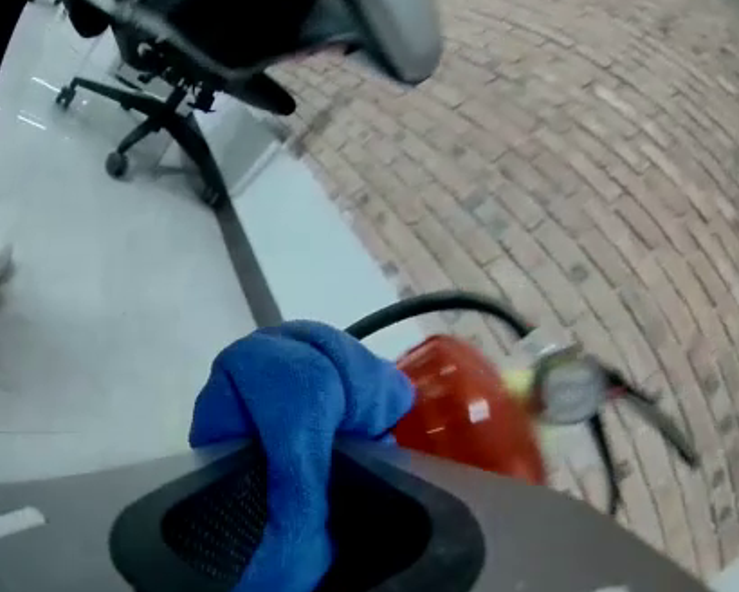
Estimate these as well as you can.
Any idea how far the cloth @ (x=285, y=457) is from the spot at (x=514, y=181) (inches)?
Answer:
24.8
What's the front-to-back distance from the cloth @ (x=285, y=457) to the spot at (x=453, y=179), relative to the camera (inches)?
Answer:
19.8
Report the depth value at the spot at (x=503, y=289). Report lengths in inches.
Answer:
19.9
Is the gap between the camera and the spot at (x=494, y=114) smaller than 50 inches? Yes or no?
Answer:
Yes.
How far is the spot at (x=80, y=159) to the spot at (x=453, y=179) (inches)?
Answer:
35.4
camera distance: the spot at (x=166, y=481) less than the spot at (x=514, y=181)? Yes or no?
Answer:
Yes.
